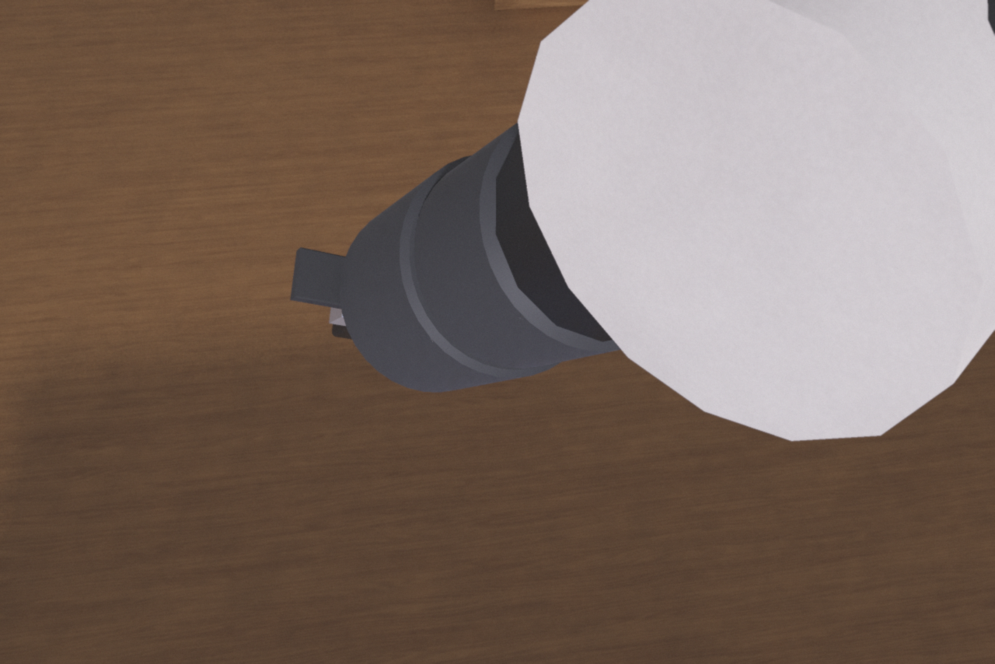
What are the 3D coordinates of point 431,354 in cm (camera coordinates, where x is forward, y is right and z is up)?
(23.6, -1.8, -0.6)

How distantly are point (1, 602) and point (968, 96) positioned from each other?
1556mm

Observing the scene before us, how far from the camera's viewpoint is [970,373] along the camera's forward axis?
5.442 ft

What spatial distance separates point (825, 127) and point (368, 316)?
0.564ft

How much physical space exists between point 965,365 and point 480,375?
0.470 ft

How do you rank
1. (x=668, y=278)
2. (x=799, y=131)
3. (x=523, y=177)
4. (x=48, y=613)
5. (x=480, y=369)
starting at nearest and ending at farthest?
(x=799, y=131) → (x=668, y=278) → (x=523, y=177) → (x=480, y=369) → (x=48, y=613)

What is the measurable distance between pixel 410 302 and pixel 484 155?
4.6 centimetres

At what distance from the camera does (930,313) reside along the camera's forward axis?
103mm

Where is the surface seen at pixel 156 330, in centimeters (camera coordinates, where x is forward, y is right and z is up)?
(169.4, -65.4, 0.2)

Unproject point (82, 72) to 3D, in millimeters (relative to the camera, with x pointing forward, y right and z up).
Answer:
(2221, -1045, 652)

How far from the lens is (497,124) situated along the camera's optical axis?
2.114 m

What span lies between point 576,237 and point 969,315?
61mm

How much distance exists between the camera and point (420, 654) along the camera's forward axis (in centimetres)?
131.0

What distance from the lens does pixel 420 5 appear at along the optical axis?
8.027 feet

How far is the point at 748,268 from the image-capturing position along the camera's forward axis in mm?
119

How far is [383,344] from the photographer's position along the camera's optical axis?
254mm

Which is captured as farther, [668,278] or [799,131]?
[668,278]

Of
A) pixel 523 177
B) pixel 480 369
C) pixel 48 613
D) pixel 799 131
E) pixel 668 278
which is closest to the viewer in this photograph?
pixel 799 131

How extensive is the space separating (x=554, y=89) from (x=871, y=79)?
47 millimetres

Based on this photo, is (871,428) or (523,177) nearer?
(871,428)

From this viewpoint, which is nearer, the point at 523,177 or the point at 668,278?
the point at 668,278

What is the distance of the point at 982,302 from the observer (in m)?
0.100

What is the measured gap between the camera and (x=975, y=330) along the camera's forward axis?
4.07 inches
